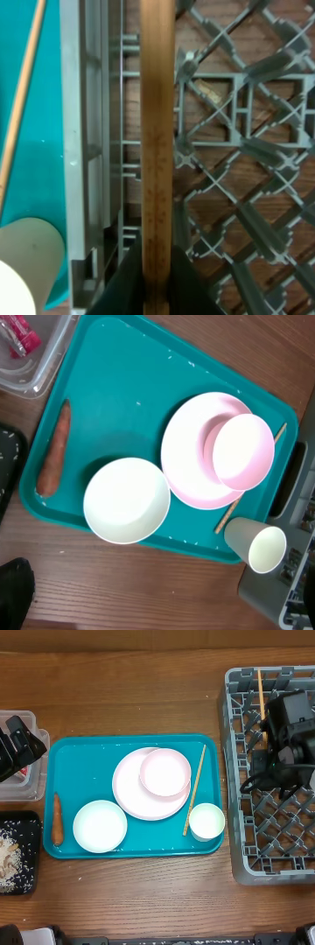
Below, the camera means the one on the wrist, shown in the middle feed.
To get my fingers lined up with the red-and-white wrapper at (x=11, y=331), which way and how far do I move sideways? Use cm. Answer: 16.8 centimetres to the left
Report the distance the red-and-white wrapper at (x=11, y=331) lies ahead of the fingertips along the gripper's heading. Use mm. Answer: 263 millimetres
